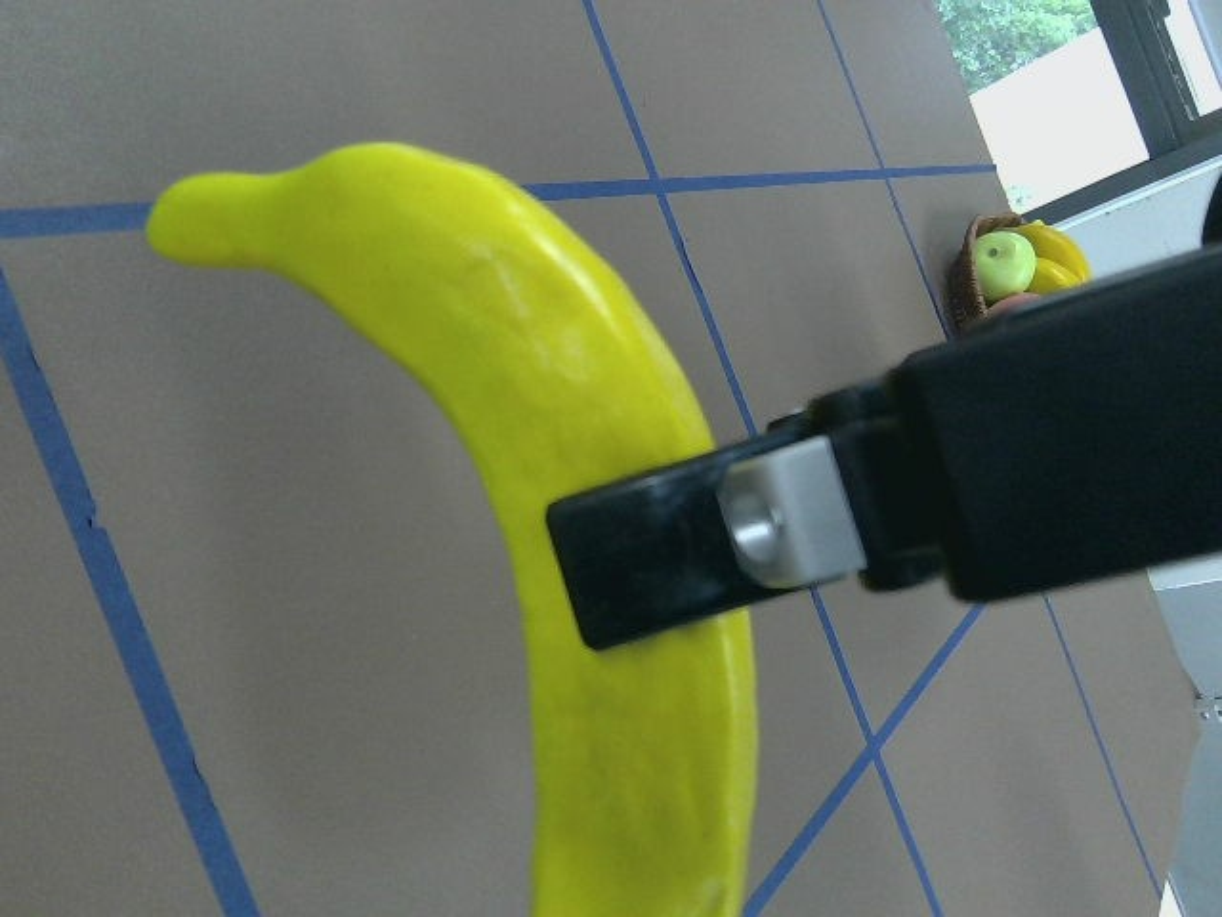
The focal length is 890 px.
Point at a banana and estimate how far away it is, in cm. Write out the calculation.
Pixel: (1051, 243)
Opposite edges: (1021, 226), (1089, 268)
Apparent size = √((1089 − 1021)² + (268 − 226)²) = 80 px
True size ≈ 8.3 cm
Depth = focal length × true size / apparent size = 890 × 8.3 / 80 = 92.3 cm
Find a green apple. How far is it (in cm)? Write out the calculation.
Pixel: (1003, 253)
Opposite edges: (976, 273), (1033, 251)
Apparent size = √((1033 − 976)² + (273 − 251)²) = 61 px
True size ≈ 6.2 cm
Depth = focal length × true size / apparent size = 890 × 6.2 / 61 = 90.5 cm
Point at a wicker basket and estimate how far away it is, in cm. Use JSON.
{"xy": [965, 297], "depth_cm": 89.5}
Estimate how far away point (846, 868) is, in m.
0.533
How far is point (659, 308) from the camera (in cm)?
54.3
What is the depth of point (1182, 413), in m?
0.087
